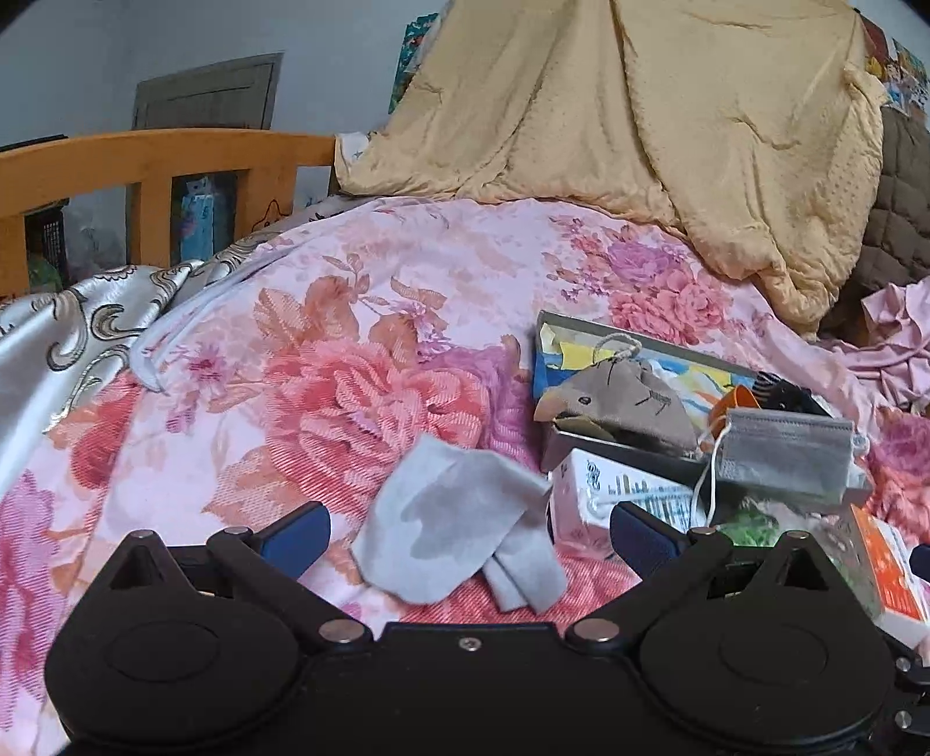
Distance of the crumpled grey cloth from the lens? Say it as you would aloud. six inches
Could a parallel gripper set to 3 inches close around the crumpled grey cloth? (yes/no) yes
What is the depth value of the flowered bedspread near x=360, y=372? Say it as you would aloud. ten inches
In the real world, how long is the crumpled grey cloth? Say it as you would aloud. three inches
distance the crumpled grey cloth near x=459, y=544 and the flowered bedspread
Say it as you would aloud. five inches
